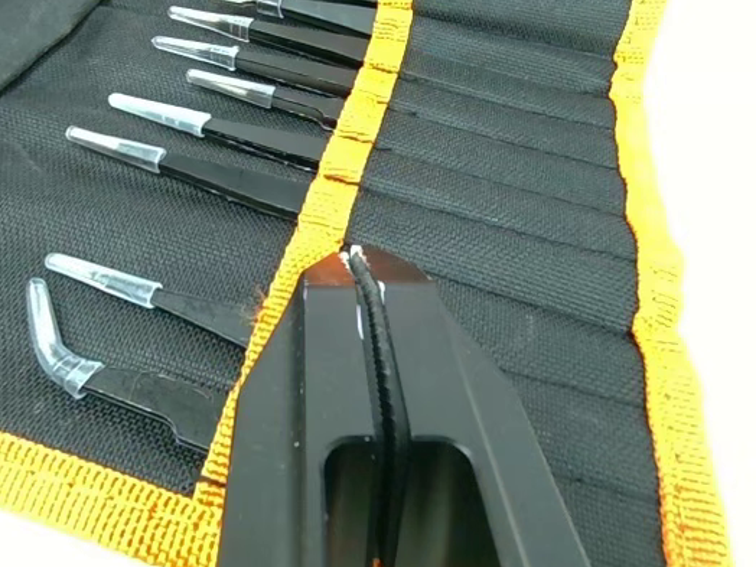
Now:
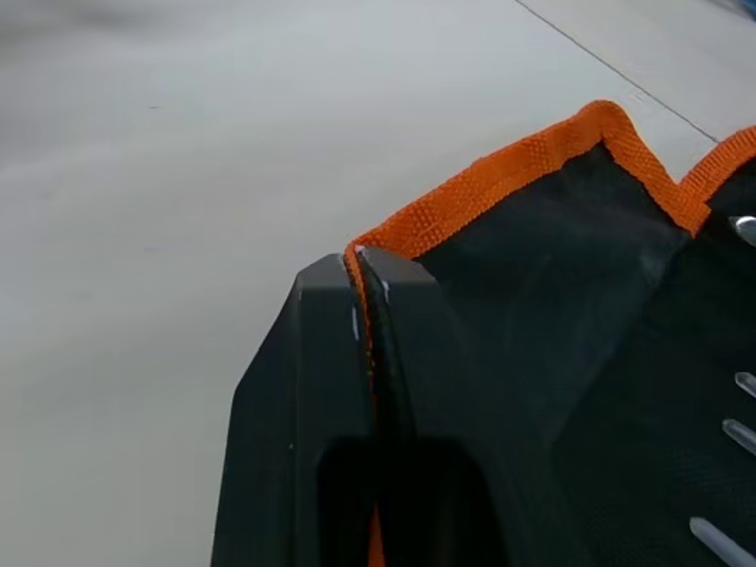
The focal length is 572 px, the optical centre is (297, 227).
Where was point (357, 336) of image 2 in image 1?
on the gripper
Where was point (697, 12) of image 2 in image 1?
out of view
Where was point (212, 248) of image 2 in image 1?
out of view
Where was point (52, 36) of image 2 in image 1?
out of view
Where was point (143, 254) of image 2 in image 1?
out of view
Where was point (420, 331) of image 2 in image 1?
on the gripper
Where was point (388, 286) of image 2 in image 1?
on the gripper
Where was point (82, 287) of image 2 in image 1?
out of view
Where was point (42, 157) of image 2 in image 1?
out of view
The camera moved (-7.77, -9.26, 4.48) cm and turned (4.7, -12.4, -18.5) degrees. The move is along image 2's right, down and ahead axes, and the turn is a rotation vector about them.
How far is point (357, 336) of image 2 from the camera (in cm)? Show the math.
Match in image 1: it moves with the camera, so can't triangulate
Estimated depth: about 6.7 cm
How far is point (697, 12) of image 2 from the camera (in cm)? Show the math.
Match in image 1: out of view, so can't triangulate
Estimated depth: about 30.6 cm
